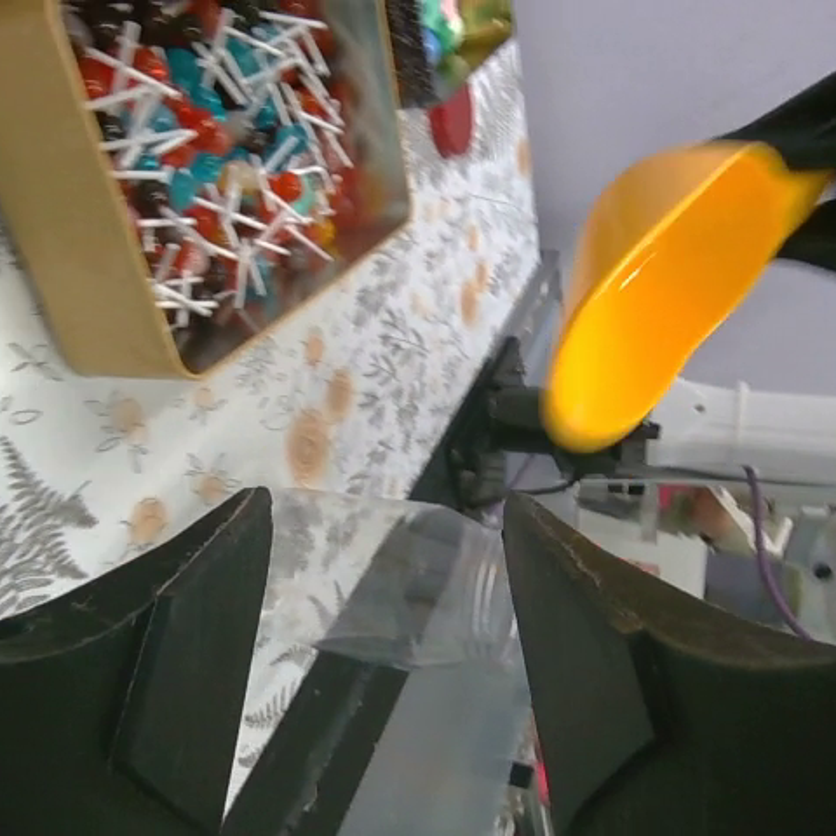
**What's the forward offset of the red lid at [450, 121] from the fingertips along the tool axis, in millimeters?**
396 millimeters

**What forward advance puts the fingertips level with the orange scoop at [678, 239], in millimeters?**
71 millimeters

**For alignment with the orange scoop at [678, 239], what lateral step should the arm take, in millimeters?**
Right: 76 millimeters

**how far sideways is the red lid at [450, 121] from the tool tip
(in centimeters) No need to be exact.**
Right: 4 centimeters

